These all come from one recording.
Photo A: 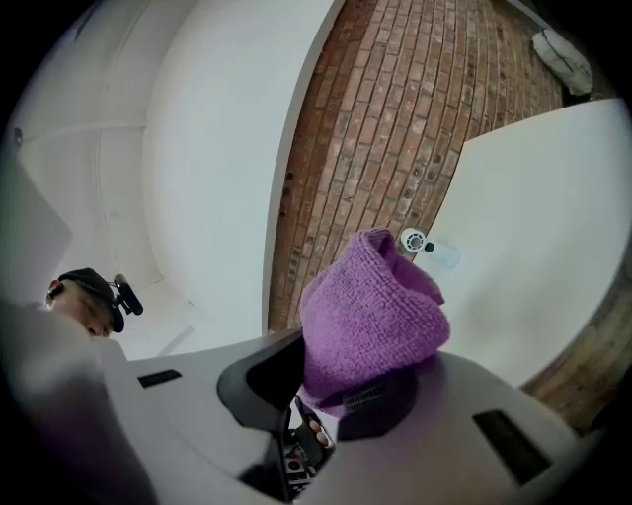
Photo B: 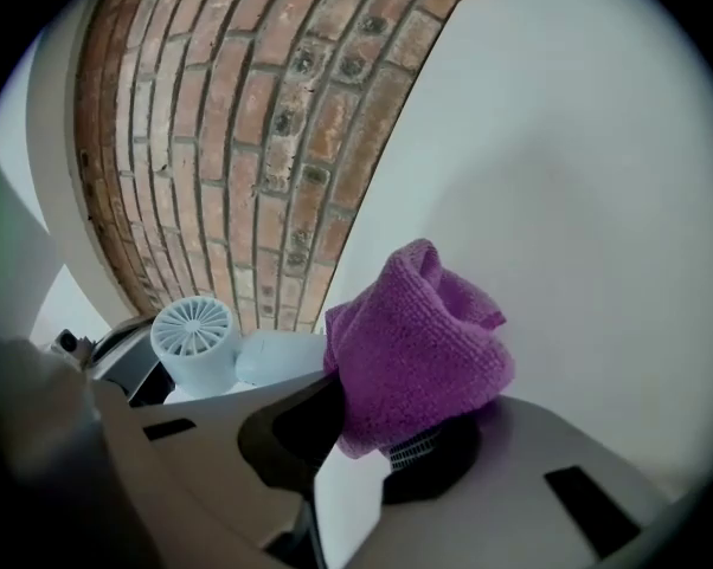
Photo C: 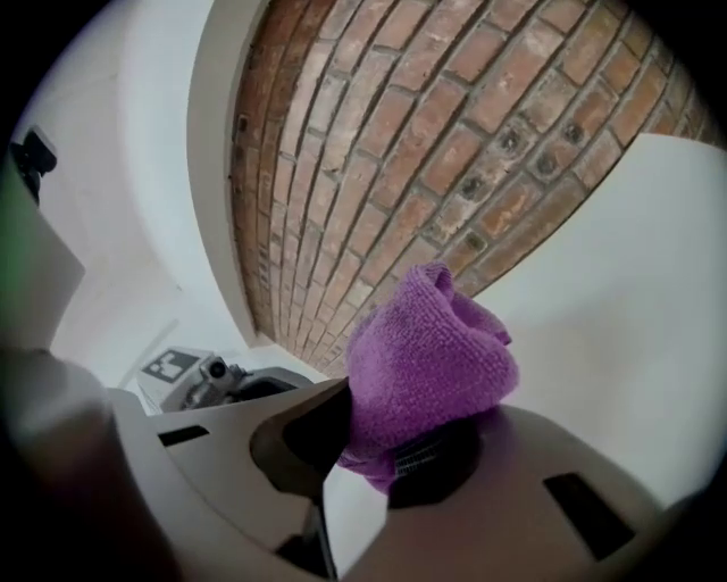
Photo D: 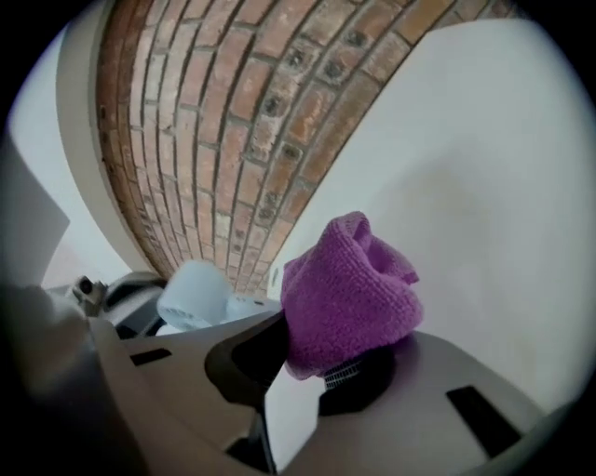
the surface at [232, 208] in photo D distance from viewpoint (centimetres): 36.6
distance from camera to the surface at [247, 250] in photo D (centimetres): 50.6
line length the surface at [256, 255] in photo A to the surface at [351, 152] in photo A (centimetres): 64.3
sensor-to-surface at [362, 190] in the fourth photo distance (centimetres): 18.5
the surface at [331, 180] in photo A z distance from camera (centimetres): 61.0
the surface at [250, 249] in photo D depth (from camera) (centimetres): 50.1
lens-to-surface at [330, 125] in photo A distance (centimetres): 51.2
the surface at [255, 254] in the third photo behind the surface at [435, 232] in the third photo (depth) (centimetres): 25.9
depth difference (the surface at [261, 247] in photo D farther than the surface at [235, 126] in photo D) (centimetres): 27.6
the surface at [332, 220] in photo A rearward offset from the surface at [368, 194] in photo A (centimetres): 9.5
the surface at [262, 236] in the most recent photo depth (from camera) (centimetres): 44.9
